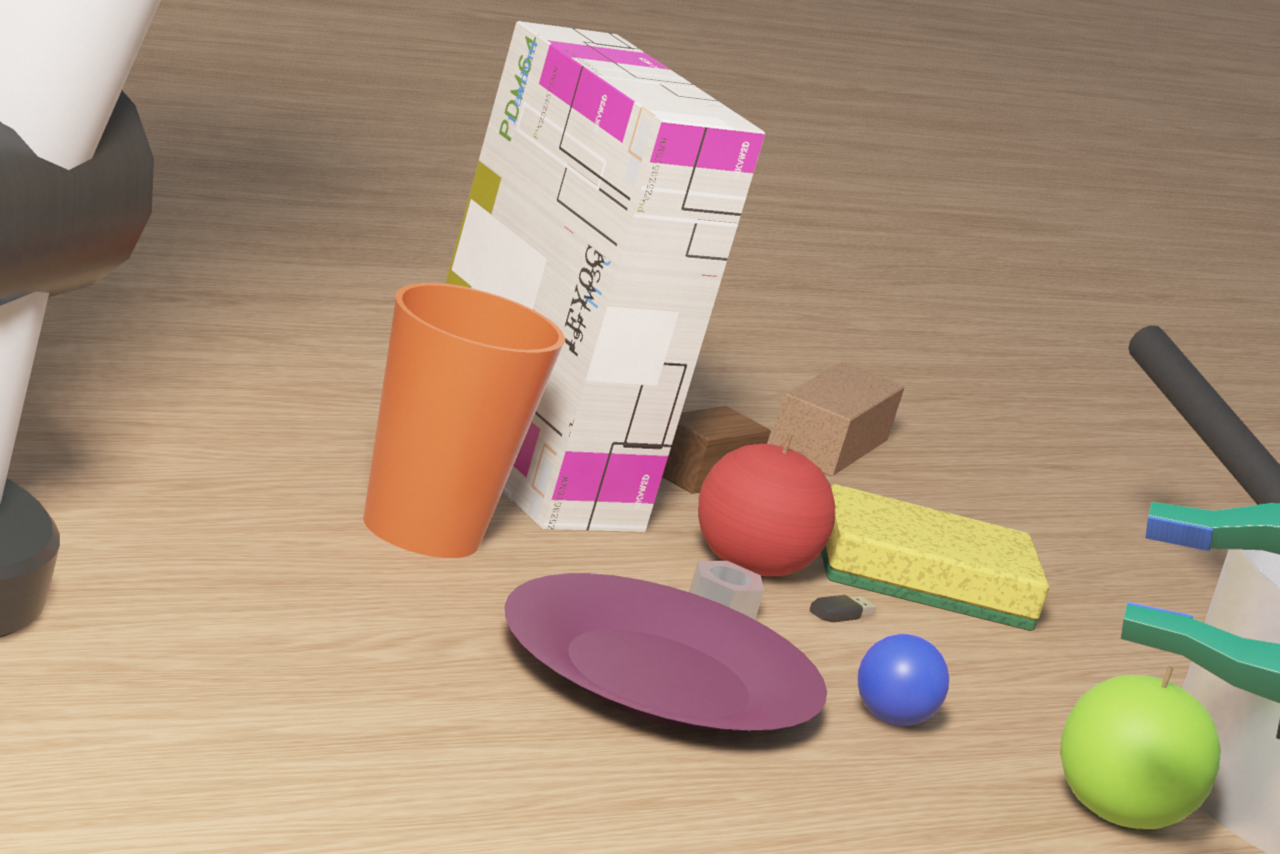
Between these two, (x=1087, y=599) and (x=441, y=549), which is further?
(x=1087, y=599)

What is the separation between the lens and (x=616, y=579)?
158.3 centimetres

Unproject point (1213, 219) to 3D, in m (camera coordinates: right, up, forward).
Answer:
(0.468, 0.169, 2.720)

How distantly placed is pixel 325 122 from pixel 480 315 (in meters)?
0.66

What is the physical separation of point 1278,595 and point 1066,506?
0.41 meters

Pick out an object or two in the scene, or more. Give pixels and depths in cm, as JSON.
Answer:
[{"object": "sponge", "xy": [935, 559], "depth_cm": 170.3}, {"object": "plate", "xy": [665, 652], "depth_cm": 154.9}]

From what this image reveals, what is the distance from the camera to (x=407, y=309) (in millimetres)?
1559

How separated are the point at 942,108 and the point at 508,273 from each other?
1.19 m

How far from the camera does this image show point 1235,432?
5.591 feet

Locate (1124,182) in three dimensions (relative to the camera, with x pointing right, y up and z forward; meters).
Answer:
(0.401, 0.202, 2.756)

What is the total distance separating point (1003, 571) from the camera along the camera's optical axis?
5.608 ft

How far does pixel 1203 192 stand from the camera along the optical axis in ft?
9.20

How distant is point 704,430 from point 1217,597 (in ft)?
1.03

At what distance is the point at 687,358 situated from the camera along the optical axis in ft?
5.45

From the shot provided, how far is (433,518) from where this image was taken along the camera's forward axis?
5.182 feet

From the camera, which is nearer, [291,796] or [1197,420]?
[291,796]

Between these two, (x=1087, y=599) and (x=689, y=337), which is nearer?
(x=689, y=337)

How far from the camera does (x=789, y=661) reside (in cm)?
155.3
